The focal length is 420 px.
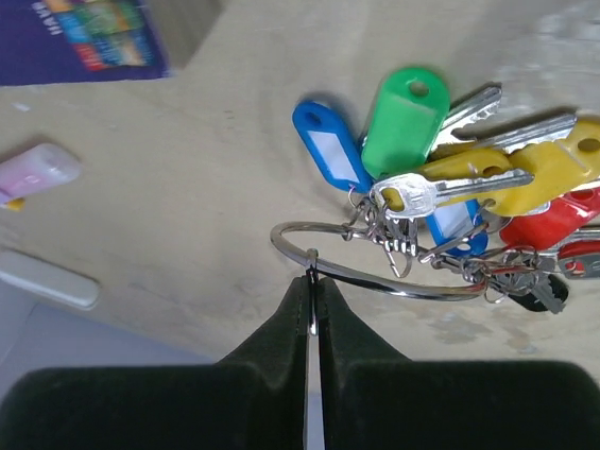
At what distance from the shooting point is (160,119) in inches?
7.04

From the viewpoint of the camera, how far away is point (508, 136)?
0.12 meters

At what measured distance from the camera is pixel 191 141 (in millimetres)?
186

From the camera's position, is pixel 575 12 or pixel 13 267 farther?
pixel 13 267

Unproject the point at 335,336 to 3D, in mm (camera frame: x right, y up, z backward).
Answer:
(8, -24, -89)

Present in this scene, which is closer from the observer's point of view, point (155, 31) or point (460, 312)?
point (155, 31)

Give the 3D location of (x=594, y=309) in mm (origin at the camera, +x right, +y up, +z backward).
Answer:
(153, -44, -206)

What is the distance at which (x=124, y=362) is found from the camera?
761mm

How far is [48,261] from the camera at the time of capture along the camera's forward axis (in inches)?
18.04

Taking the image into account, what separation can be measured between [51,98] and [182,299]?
27.4 cm

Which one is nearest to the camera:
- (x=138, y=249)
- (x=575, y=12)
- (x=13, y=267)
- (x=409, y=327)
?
(x=575, y=12)

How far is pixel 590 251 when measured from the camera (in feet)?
0.52

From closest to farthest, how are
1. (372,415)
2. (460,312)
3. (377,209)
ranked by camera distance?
1. (372,415)
2. (377,209)
3. (460,312)

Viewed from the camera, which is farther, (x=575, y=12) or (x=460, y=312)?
(x=460, y=312)

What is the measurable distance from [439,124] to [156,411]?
0.385 feet

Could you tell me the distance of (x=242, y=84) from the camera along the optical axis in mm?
147

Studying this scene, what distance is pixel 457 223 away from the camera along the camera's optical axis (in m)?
0.16

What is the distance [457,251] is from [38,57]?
0.537 feet

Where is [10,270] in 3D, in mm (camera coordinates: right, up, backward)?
(-307, -48, -451)

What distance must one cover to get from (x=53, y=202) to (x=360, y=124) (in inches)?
9.68

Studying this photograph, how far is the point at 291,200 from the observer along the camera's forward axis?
0.20 metres

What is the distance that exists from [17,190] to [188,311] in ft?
0.80

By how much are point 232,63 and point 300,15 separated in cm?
3.2
